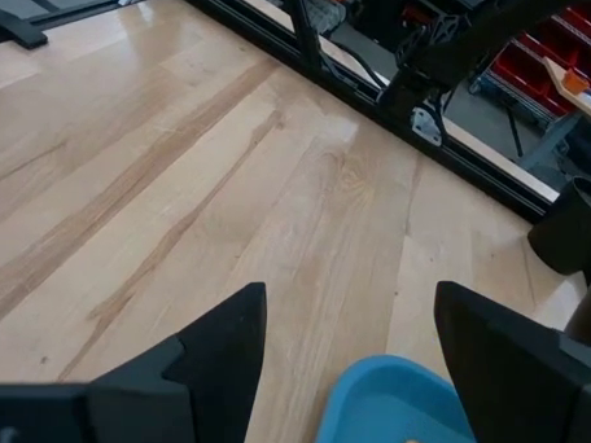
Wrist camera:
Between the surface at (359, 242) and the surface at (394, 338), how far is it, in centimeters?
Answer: 10.1
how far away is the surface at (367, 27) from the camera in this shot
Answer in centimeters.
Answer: 342.5
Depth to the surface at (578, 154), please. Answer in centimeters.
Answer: 298.9
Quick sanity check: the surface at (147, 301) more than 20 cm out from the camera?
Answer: yes
